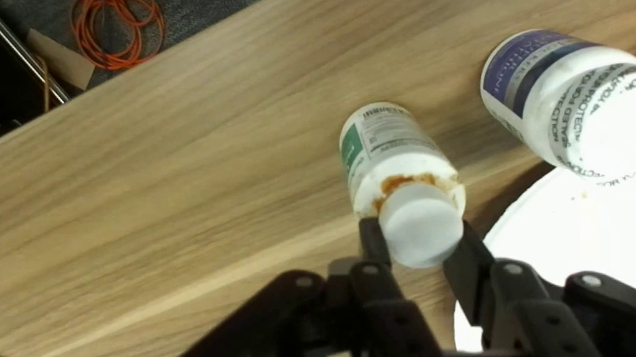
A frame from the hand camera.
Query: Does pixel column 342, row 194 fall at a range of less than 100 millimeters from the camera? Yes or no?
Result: No.
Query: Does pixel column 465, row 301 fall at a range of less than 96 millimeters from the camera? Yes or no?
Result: No.
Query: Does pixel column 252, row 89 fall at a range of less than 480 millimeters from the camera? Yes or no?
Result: Yes.
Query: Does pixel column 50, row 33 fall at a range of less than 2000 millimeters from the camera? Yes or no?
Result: Yes.
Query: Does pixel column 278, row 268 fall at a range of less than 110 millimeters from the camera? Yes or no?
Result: No.
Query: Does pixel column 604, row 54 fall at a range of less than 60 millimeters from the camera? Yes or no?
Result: No.
